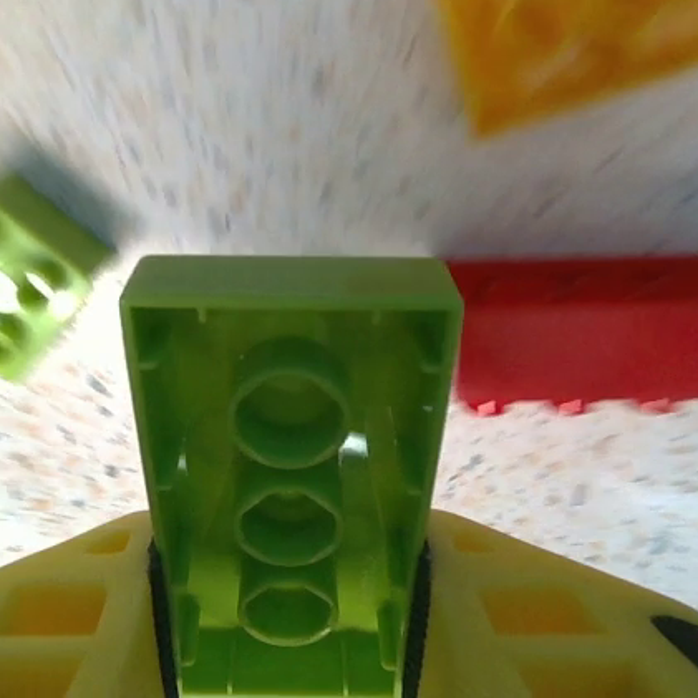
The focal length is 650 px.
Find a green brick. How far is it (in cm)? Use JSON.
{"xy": [276, 340], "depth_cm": 6.7}
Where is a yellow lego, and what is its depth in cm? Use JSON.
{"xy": [586, 5], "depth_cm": 10.7}
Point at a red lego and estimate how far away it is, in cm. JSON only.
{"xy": [660, 332], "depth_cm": 11.3}
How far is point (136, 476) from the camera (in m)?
0.167
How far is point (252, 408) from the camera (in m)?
0.071
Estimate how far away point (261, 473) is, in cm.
7.5
